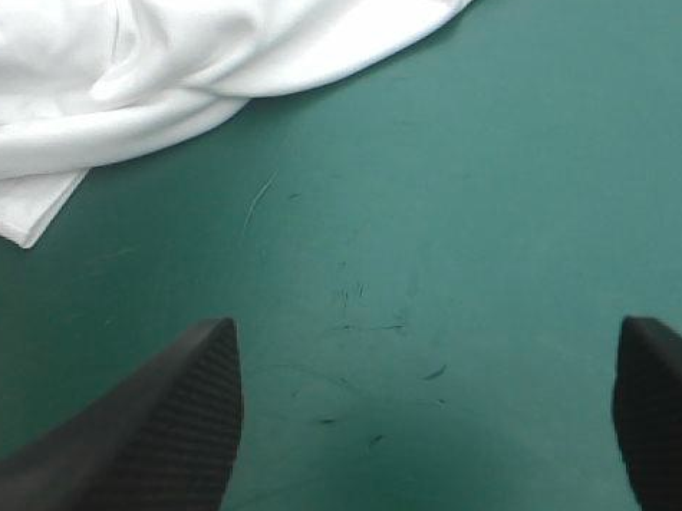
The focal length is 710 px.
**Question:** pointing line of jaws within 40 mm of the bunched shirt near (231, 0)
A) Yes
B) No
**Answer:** B) No

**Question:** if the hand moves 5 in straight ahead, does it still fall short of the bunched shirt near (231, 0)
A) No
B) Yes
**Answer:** B) Yes

